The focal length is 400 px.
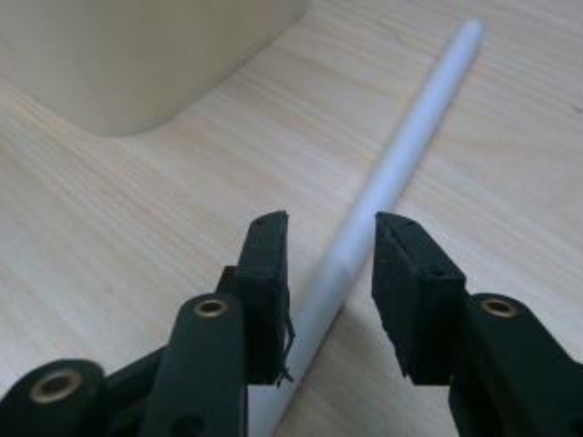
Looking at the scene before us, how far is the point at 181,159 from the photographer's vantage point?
0.148 meters

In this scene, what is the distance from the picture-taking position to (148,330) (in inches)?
4.48

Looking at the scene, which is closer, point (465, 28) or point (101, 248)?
point (101, 248)

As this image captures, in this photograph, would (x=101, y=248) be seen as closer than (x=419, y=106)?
Yes

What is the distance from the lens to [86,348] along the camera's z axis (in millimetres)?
111

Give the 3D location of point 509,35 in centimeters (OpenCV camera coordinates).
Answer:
(10.8, -9.1, 19.3)

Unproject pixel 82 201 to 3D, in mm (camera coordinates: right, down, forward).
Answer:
(-72, -6, 137)

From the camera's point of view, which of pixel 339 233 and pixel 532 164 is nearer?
pixel 339 233

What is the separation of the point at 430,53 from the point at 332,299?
135mm

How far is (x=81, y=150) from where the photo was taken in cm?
15.0

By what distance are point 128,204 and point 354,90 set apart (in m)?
0.103

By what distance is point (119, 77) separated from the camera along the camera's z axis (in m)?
0.134

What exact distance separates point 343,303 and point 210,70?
0.107 meters

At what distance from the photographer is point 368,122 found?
15.9 centimetres

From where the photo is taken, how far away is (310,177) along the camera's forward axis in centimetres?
14.4

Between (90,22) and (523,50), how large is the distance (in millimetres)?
186

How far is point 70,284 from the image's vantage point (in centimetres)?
12.1
